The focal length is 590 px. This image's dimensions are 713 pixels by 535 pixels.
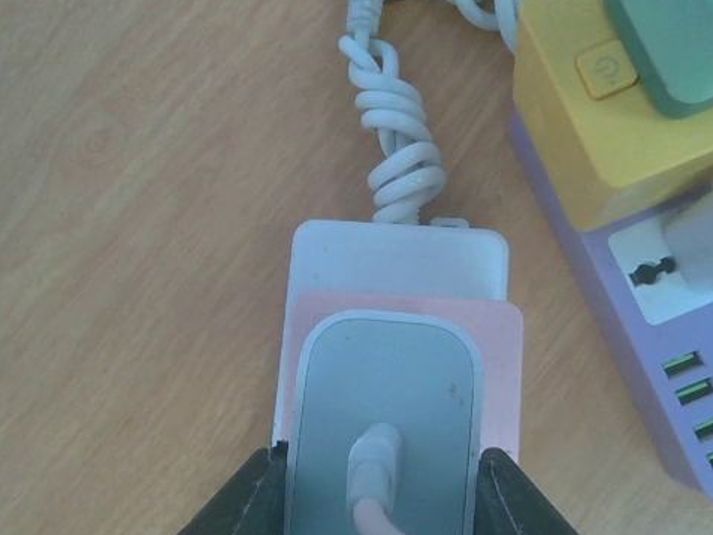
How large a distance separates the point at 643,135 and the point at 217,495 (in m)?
0.128

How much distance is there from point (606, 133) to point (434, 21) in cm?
13.3

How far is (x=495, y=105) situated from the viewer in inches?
9.57

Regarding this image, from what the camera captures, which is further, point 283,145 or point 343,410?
point 283,145

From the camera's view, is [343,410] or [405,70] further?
[405,70]

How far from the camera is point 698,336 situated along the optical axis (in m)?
0.188

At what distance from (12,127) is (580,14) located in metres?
0.253

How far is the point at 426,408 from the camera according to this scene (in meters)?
0.086

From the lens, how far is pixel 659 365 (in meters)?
0.189

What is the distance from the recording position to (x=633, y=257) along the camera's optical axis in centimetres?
19.5

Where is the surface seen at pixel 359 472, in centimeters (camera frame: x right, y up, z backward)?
(0.0, -2.6, -7.5)

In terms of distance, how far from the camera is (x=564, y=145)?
0.164m

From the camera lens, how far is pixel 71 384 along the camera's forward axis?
0.254 m

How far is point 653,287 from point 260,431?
0.514ft

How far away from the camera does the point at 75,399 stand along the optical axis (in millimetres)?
252

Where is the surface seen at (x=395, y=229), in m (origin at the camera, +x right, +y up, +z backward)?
(0.014, 0.014, -0.210)

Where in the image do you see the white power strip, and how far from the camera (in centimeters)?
[399,253], 20.8 centimeters
